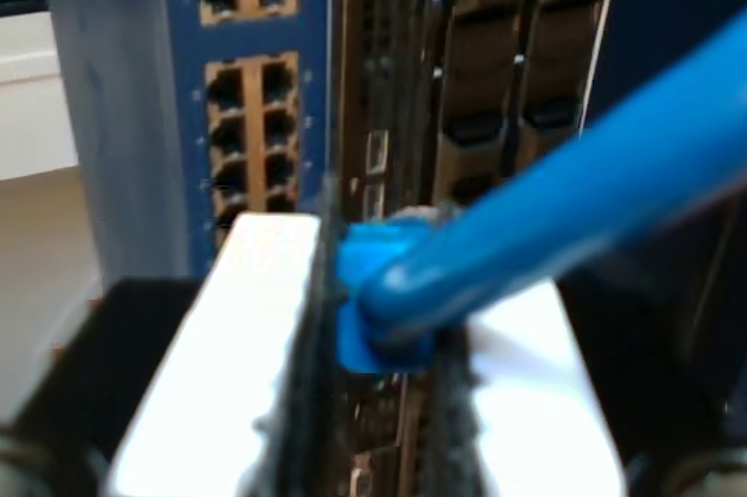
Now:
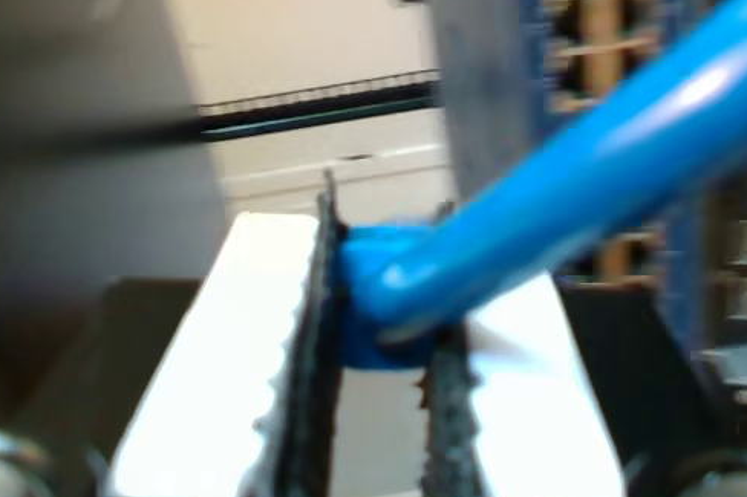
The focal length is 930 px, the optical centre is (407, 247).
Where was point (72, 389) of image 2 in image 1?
on the gripper
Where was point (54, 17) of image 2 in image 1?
out of view
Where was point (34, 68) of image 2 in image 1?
out of view
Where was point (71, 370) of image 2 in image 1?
on the gripper
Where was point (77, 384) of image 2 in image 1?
on the gripper
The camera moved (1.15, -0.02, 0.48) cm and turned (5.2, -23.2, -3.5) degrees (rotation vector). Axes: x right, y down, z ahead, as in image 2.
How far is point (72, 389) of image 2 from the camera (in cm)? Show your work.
Same point in image 1: it moves with the camera, so can't triangulate
Estimated depth ≈ 7.7 cm
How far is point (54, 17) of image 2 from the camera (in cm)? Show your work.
Same point in image 1: out of view, so can't triangulate
Estimated depth ≈ 40.2 cm
